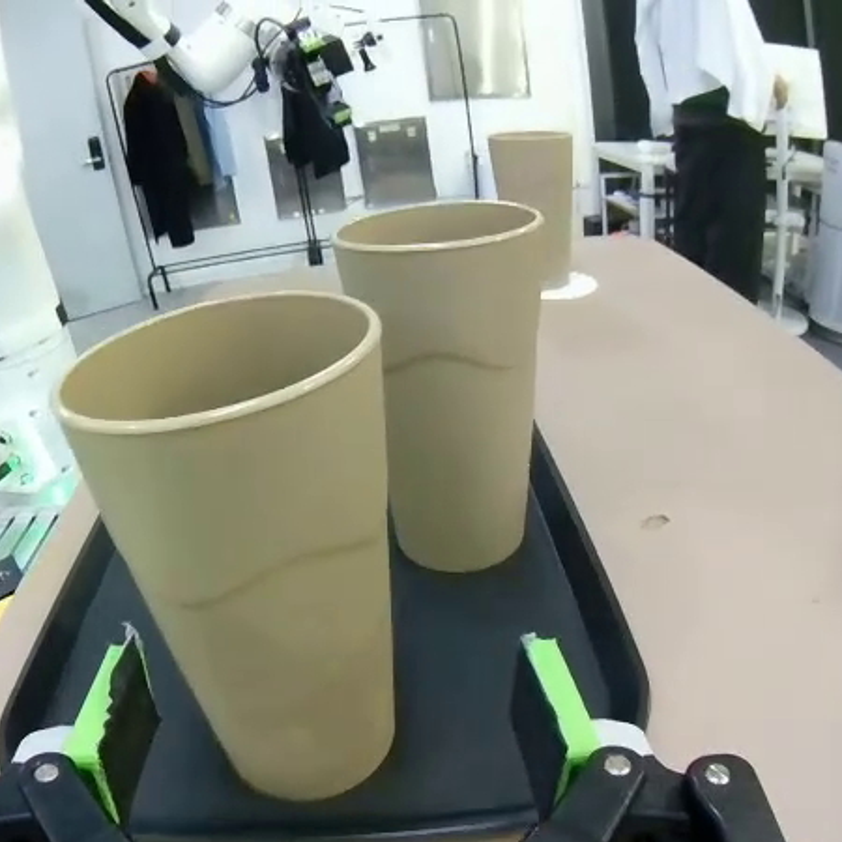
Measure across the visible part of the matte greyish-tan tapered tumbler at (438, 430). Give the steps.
Actual span ~ 17.0 cm
Edges: (438, 204), (438, 569)
Span in the image = 569 - 204 = 365 px
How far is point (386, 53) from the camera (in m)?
3.312
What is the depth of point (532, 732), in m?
0.117
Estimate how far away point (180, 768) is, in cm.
24.1
